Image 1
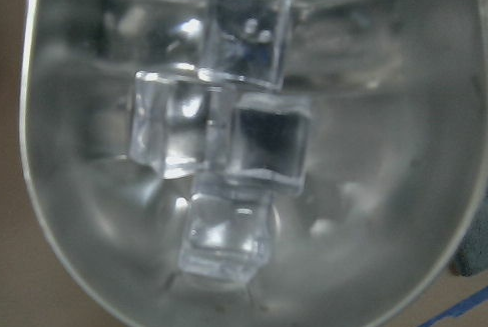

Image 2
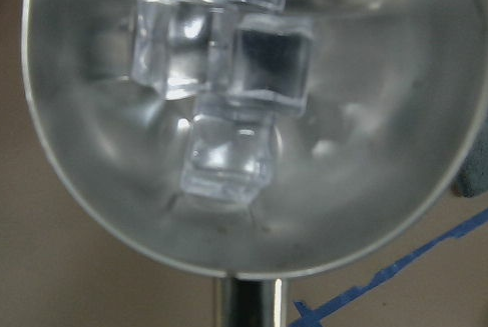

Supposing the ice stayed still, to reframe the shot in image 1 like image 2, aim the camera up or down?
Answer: down
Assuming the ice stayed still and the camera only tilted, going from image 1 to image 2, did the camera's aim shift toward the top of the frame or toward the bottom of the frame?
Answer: toward the bottom of the frame
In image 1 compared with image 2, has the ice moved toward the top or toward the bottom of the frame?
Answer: toward the bottom
